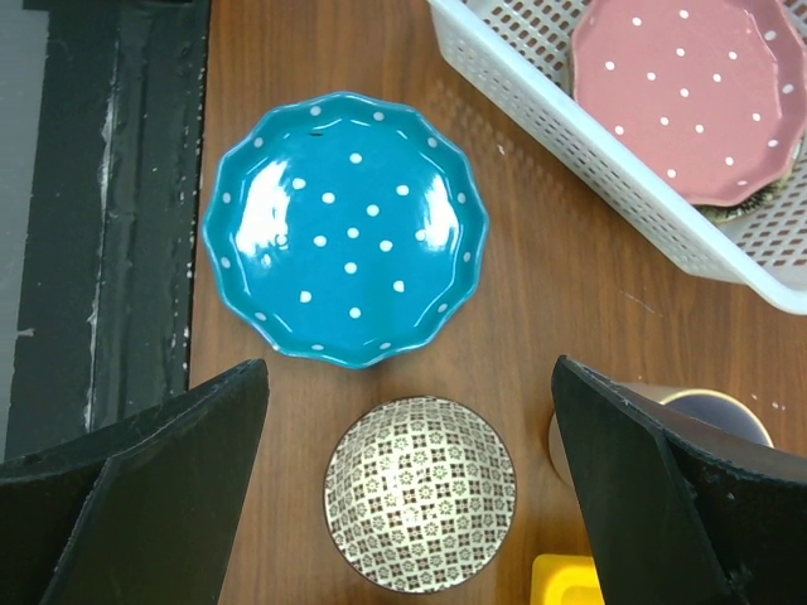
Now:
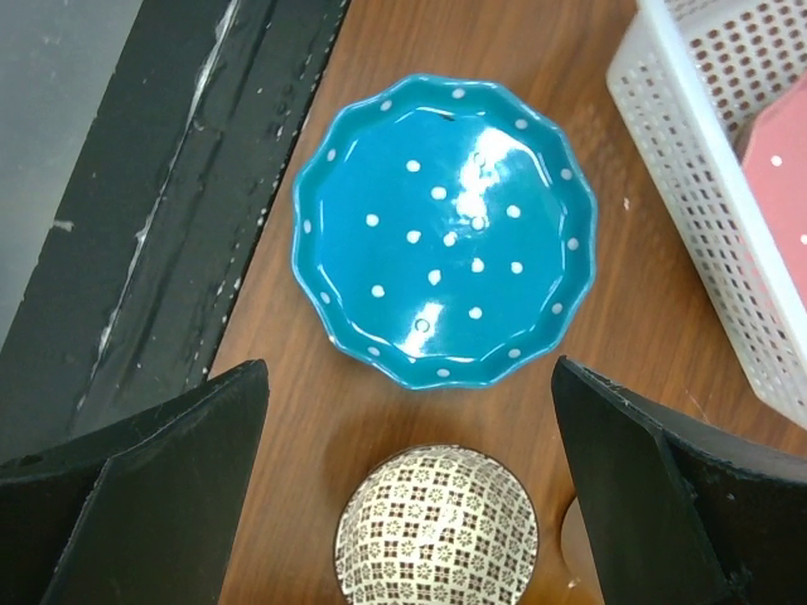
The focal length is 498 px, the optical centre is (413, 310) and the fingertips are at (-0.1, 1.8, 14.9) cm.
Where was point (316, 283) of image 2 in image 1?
[249, 307]
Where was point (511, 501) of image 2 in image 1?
[477, 433]
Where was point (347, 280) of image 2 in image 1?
[275, 296]
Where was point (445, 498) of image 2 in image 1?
[430, 457]
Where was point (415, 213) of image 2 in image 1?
[315, 221]
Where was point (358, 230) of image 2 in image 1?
[271, 251]
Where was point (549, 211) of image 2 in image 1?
[432, 178]
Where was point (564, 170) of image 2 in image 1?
[429, 140]
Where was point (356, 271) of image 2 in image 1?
[280, 286]
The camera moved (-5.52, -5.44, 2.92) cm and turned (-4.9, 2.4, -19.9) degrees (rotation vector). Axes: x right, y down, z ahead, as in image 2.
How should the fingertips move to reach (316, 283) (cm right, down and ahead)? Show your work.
Same point in image 1: (249, 307)
Lens distortion: small
Corrected for the turn = (249, 307) rotated by (4.9, -2.4, 19.9) degrees = (243, 204)
Disparity in y = 204 − 283 = -79 px
Pixels from centre = 204 − 310 = -106 px
Depth = (focal length × move down − pixels from centre × move ahead) ÷ disparity = (498 × (-5.44) − (-106) × 2.92) ÷ (-79) = (-2709.12 − (-309.52)) ÷ (-79) = -2399.6 ÷ (-79) = 30.4 cm
Right of the camera = (x − centre x) × depth ÷ focal length = (316 − 413) × 30.4 ÷ 498 = -5.9 cm
Down from the camera = (y − centre y) × depth ÷ focal length = (283 − 310) × 30.4 ÷ 498 = -1.6 cm
Offset = (right, down, depth) − fingertips = (-5.9, -1.6, 30.4) − (-0.1, 1.8, 14.9) = (-5.8, -3.4, 15.5) cm
Between the fingers? no
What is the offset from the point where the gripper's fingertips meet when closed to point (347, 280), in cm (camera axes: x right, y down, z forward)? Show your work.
Same point in image 1: (275, 296)
Lens distortion: small
Corrected for the turn = (275, 296) rotated by (4.9, -2.4, 19.9) degrees = (272, 203)
Disparity in y = 203 − 280 = -77 px
Pixels from centre = 203 − 310 = -107 px
Depth = (focal length × move down − pixels from centre × move ahead) ÷ disparity = (498 × (-5.44) − (-107) × 2.92) ÷ (-77) = (-2709.12 − (-312.44)) ÷ (-77) = -2396.68 ÷ (-77) = 31.1 cm
Right of the camera = (x − centre x) × depth ÷ focal length = (347 − 413) × 31.1 ÷ 498 = -4.1 cm
Down from the camera = (y − centre y) × depth ÷ focal length = (280 − 310) × 31.1 ÷ 498 = -1.9 cm
Offset = (right, down, depth) − fingertips = (-4.1, -1.9, 31.1) − (-0.1, 1.8, 14.9) = (-4.0, -3.7, 16.2) cm
Between the fingers? no
